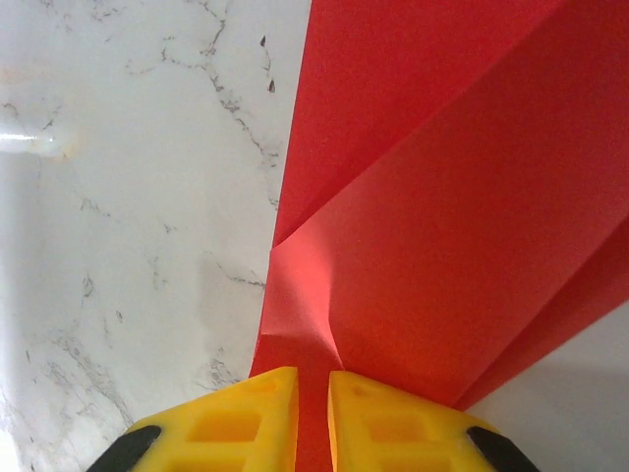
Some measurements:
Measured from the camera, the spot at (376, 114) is 7.2 cm away.
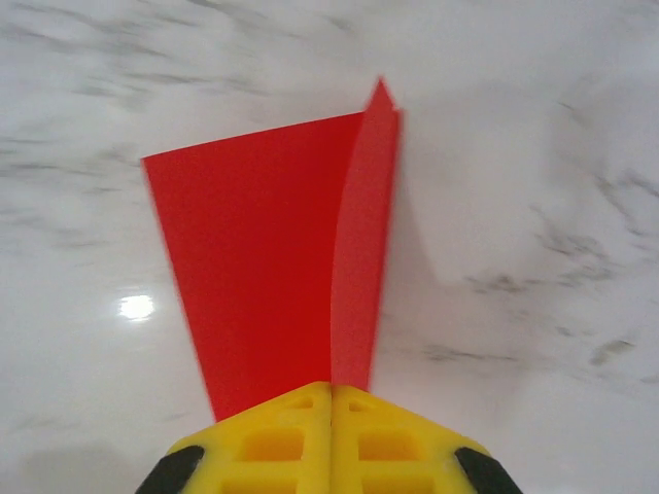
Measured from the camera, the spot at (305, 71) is 14.2 cm away.
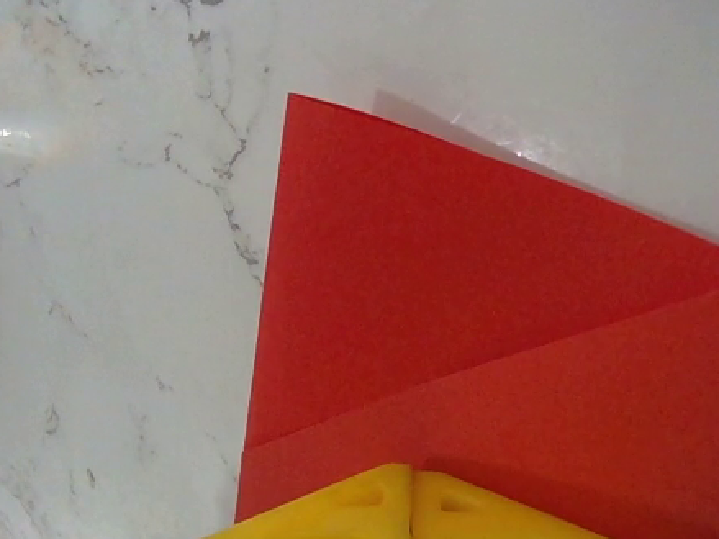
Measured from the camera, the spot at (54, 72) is 16.4 cm away.
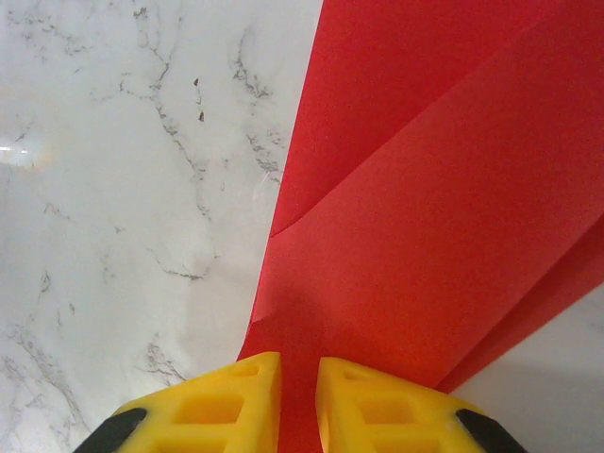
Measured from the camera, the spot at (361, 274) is 7.7 cm away.
